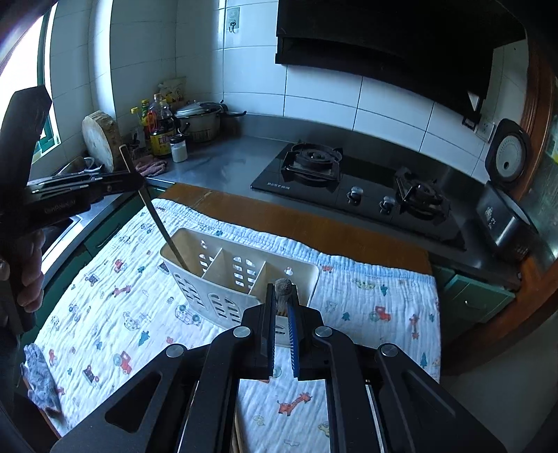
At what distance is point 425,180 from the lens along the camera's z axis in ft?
2.339

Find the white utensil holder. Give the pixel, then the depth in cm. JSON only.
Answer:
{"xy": [195, 282], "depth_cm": 23.8}

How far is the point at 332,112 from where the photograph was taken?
81.5 centimetres

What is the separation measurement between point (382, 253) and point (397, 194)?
348 mm

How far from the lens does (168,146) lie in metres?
0.765

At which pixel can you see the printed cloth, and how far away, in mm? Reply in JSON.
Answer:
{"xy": [104, 313], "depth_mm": 298}

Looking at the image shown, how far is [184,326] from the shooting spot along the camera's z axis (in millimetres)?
314

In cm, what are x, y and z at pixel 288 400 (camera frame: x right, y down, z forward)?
(1.6, 23.1, 24.0)

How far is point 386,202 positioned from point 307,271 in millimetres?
480

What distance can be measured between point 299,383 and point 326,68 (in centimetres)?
97.2

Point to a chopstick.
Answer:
(159, 223)

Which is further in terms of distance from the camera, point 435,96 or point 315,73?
point 315,73

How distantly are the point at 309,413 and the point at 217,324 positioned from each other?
0.201m

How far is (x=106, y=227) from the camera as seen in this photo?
1.913ft

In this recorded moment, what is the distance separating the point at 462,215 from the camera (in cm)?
64.4

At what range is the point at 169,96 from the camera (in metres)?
0.848

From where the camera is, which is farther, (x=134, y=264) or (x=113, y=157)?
(x=113, y=157)

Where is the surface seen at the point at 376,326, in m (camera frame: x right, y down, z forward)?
(0.176, 0.158, 0.330)

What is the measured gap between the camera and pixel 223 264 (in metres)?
0.288
